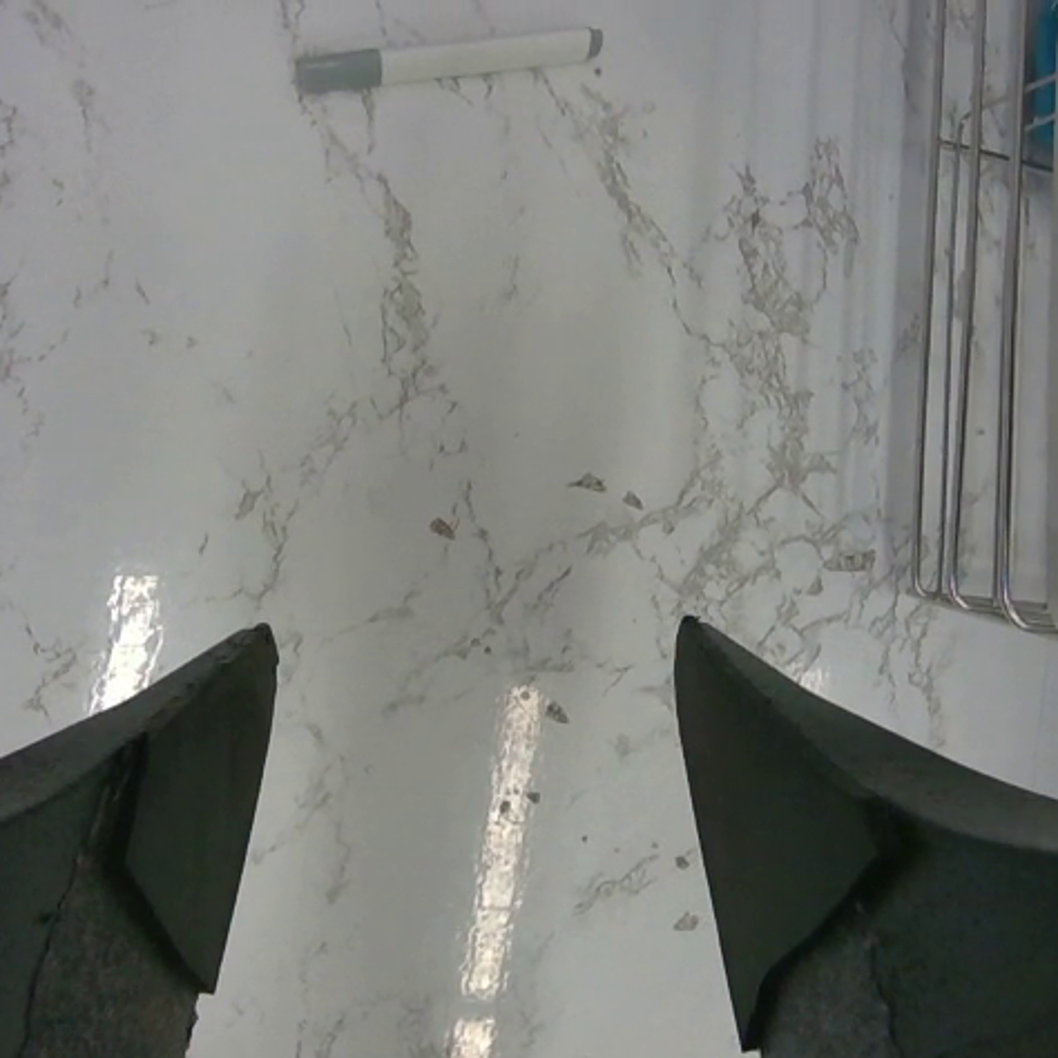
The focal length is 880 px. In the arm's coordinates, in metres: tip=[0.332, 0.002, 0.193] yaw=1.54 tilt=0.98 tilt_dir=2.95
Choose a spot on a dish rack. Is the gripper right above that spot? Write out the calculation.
Dish rack: at (1052, 335)
Where the gripper would land: (359, 630)
Offset right in the picture ≈ 0.215 m
Offset up in the picture ≈ 0.096 m
Picture right, in the arm's axes = (cos(yaw), sin(yaw)) = (cos(1.54), sin(1.54)) = (0.031, 1.000)
Picture up, in the arm's axes = (-sin(yaw), cos(yaw)) = (-1.000, 0.031)
Move = offset right × picture right + offset up × picture up = 0.215 × (0.031, 1.000) + 0.096 × (-1.000, 0.031) = (-0.089, 0.218) m
Target = tip + move = (0.332, 0.002) + (-0.089, 0.218) = (0.243, 0.220) m
Distance to move = √((-0.089)² + 0.218²) = 0.235 m
Lined up (within 0.02 m)? 0.235 ≥ 0.02, so no
